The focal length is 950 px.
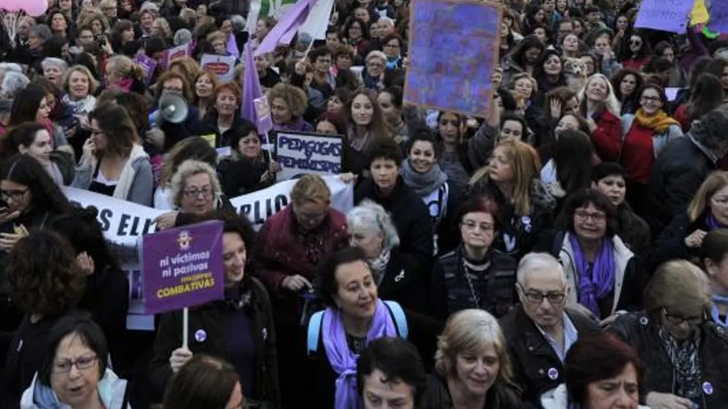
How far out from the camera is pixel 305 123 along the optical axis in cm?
671

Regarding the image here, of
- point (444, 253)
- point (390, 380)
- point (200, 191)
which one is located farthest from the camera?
point (444, 253)

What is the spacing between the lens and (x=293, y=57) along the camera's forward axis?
9311 mm

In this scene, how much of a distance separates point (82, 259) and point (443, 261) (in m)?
1.61

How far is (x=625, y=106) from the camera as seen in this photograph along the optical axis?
24.2 ft

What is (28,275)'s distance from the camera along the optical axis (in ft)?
11.4

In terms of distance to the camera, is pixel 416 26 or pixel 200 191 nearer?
pixel 200 191

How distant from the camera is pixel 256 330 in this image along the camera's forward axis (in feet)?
12.4

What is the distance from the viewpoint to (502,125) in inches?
240

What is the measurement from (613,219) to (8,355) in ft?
9.06

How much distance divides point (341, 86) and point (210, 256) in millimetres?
4361

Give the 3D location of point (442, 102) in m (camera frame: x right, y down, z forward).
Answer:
(0.53, -0.69, 6.49)

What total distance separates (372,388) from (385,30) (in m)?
7.49

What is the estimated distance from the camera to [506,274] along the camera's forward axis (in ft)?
14.0

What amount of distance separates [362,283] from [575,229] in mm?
1308

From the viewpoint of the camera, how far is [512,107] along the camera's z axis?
23.2 feet

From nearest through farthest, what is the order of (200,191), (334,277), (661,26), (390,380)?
(390,380)
(334,277)
(200,191)
(661,26)

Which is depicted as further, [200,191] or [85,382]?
[200,191]

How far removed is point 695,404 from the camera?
358cm

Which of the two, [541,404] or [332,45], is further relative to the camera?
[332,45]

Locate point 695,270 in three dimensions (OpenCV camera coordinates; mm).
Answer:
(1221, 241, 3685)

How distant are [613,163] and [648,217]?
3.19 ft

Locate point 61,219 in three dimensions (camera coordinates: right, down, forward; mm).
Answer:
(-1259, 63, 3840)
